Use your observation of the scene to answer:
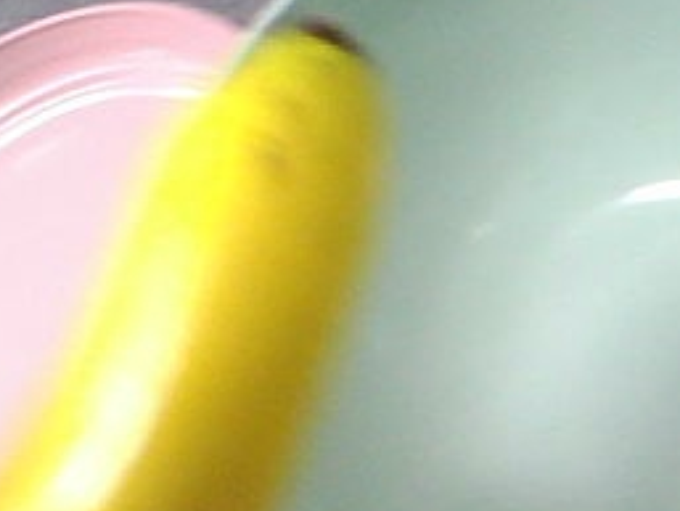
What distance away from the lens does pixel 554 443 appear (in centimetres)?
31.8

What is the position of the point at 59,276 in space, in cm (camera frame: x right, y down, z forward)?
(-9.1, 0.7, 44.3)

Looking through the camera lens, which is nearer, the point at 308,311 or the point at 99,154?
the point at 308,311

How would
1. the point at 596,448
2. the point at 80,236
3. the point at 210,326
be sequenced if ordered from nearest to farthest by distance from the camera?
the point at 210,326 < the point at 596,448 < the point at 80,236

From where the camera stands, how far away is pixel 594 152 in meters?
0.338

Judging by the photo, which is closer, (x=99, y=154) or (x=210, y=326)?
(x=210, y=326)

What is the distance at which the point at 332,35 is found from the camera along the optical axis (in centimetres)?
23.9

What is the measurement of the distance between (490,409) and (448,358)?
0.68 inches

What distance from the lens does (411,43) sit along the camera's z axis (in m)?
0.330

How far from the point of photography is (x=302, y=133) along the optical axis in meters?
0.217

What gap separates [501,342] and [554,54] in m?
0.076

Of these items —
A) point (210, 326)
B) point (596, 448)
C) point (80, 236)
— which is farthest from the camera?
point (80, 236)

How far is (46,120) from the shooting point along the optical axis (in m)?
0.481

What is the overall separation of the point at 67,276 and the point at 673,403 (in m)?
0.217

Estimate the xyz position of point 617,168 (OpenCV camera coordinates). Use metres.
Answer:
(0.073, -0.023, 0.337)

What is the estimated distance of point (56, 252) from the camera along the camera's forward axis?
45.0cm

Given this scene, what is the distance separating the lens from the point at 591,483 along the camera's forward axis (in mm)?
307

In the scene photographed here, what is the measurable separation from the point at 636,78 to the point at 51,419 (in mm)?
183

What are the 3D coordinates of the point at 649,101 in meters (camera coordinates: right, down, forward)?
(0.080, -0.040, 0.329)

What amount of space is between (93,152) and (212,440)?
0.914 feet

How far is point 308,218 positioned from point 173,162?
2.6 centimetres

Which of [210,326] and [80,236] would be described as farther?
[80,236]

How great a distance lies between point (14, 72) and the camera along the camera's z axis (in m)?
0.482
